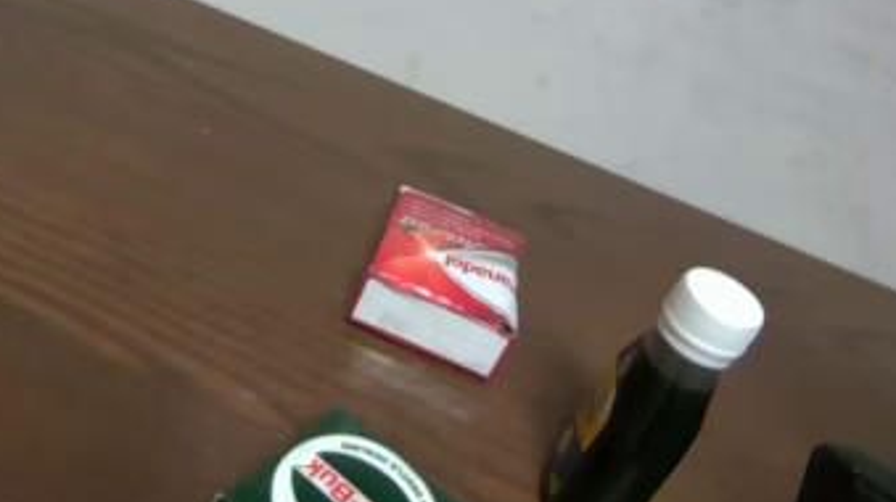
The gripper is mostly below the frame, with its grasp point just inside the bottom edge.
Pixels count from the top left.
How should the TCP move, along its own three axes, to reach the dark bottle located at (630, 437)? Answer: 9.1 cm right, 13.6 cm down and 15.9 cm forward
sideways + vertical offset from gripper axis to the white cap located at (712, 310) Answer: 11.1 cm right and 8.5 cm down
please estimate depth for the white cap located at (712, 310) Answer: 27.7 cm
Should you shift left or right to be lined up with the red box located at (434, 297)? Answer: right
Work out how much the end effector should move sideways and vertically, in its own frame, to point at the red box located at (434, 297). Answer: 2.7 cm right and 13.0 cm down
